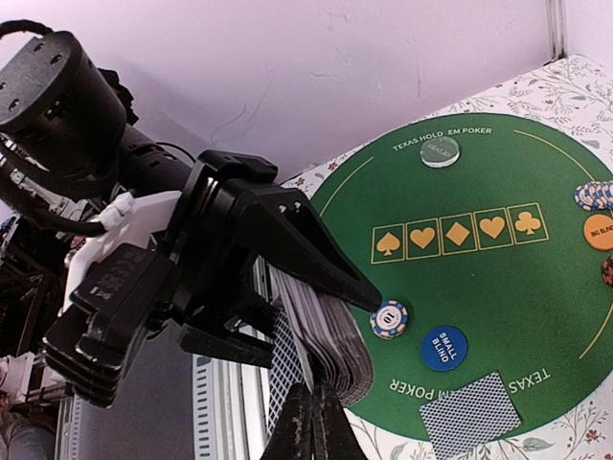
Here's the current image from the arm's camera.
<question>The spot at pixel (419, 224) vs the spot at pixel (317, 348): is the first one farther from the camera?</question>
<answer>yes</answer>
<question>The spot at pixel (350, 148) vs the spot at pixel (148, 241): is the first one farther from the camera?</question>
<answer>yes</answer>
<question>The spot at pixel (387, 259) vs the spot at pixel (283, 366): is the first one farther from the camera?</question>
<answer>yes</answer>
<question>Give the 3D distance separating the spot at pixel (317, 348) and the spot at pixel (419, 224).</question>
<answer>About 32.9 cm, straight-line.</answer>
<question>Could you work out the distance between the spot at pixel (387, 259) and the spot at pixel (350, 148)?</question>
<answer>Approximately 31.0 cm.</answer>
